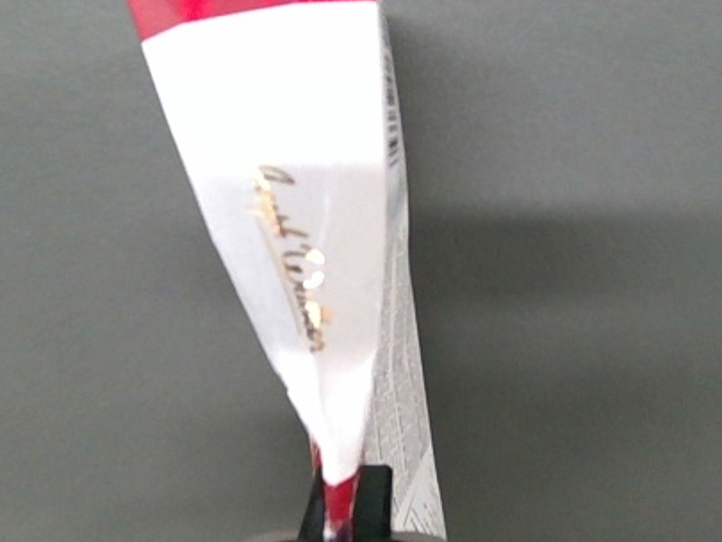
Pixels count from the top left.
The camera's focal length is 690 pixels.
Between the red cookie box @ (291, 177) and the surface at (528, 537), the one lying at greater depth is the surface at (528, 537).
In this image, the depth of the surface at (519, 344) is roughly 24.3 cm.
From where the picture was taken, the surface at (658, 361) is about 24.2 cm away.
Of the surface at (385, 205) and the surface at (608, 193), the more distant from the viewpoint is the surface at (608, 193).
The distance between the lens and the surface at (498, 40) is 22.1 cm.
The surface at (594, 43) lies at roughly 22.0 cm from the camera.
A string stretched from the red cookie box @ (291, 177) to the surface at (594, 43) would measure 14.2 cm.
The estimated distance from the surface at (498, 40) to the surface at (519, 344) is 10.4 cm.
